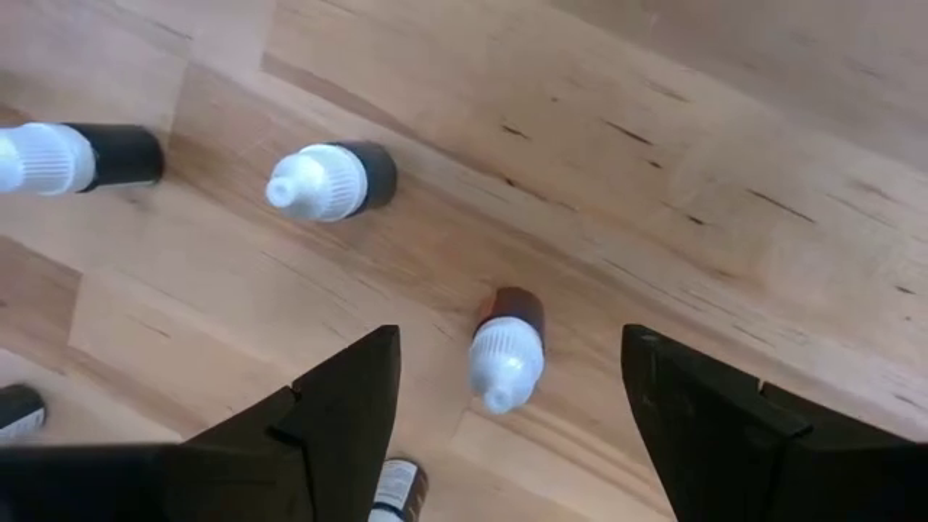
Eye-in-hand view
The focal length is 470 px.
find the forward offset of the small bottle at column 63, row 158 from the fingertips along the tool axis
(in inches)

Something like 0.8 in.

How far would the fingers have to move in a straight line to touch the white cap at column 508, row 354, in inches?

The fingertips are 0.2 in from the white cap at column 508, row 354.

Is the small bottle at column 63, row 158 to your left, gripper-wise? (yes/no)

yes

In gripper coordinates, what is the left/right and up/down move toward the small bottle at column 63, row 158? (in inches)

To center the small bottle at column 63, row 158 on the tool axis, the gripper moves 4.4 in left and 1.6 in up.

